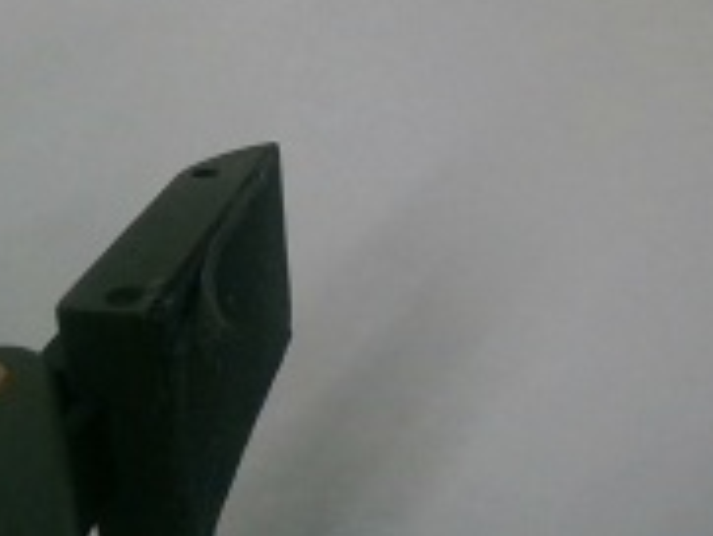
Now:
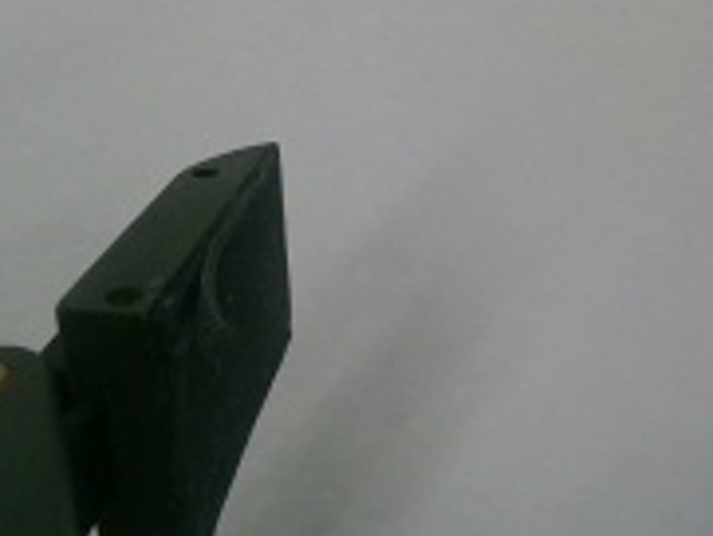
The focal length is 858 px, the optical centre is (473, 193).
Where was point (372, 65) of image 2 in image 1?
[379, 61]
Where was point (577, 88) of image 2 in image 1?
[586, 85]
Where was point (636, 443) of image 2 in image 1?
[643, 445]
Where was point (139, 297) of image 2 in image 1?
on the gripper
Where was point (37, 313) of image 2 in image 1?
[37, 312]
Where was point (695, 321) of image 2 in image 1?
[704, 321]
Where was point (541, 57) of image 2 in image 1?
[551, 53]
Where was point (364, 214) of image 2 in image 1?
[370, 211]
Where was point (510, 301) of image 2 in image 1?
[516, 300]
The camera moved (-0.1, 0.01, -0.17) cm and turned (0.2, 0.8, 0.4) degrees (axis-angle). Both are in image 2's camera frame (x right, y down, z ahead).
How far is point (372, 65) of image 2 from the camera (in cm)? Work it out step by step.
Match in image 1: (379, 61)
Lens distortion: small
Corrected for the turn = (379, 61) rotated by (-0.2, -0.8, -0.4) degrees = (366, 65)
Parallax in x = 366 − 372 = -6 px, too small to triangulate
Depth by eye ≈ 19.1 cm
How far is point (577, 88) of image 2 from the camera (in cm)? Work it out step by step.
Match in image 1: (586, 85)
Lens distortion: small
Corrected for the turn = (586, 85) rotated by (-0.2, -0.8, -0.4) degrees = (573, 87)
Parallax in x = 573 − 577 = -4 px, too small to triangulate
Depth by eye ≈ 20.4 cm
